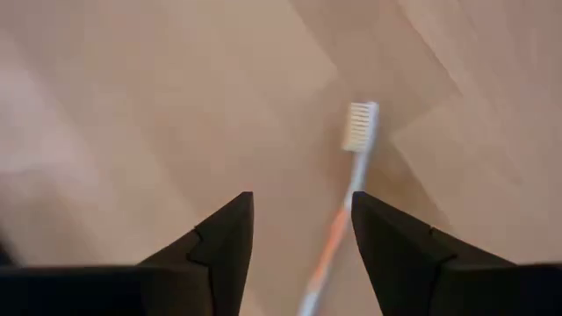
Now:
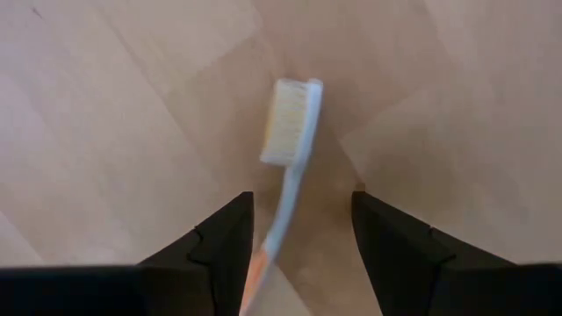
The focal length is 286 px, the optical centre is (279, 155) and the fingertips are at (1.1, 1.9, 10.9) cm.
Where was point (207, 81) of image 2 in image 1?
[308, 105]
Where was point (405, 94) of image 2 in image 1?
[429, 108]
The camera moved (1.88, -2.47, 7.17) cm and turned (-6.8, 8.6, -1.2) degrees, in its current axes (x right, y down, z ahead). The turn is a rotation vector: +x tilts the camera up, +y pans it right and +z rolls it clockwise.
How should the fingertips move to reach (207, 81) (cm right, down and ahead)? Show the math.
Match in image 1: (308, 105)
Lens distortion: small
With the camera's turn undone = (308, 105) rotated by (6.8, -8.6, 1.2) degrees = (267, 70)
Shift in x = 267 - 207 = 60 px
Pixels from centre = 267 - 279 = -12 px
Depth = (focal length · move right - pixels from centre · move ahead) / shift = (286 · 1.88 - (-12) · 7.17) / 60 = (537.68 - (-86.04)) / 60 = 623.72 / 60 = 10.4 cm
Right of the camera = (x - centre x) · depth / focal length = (207 - 279) · 10.4 / 286 = -2.6 cm
Down from the camera = (y - centre y) · depth / focal length = (81 - 155) · 10.4 / 286 = -2.7 cm
From the fingertips = (right, down, depth) - fingertips = (-2.6, -2.7, 10.4) - (1.1, 1.9, 10.9) = (-3.7, -4.6, -0.5) cm
Between the fingers? no
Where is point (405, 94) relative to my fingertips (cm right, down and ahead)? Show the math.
Match in image 1: (429, 108)
Lens distortion: small, but the point shifts too little to triangulate reliably
Estimated depth ≈ 9.5 cm
Right of the camera = (x - centre x) · depth / focal length = (405 - 279) · 9.5 / 286 = 4.2 cm
Down from the camera = (y - centre y) · depth / focal length = (94 - 155) · 9.5 / 286 = -2.0 cm
From the fingertips = (right, down, depth) - fingertips = (4.2, -2.0, 9.5) - (1.1, 1.9, 10.9) = (3.1, -3.9, -1.4) cm
Between the fingers? no
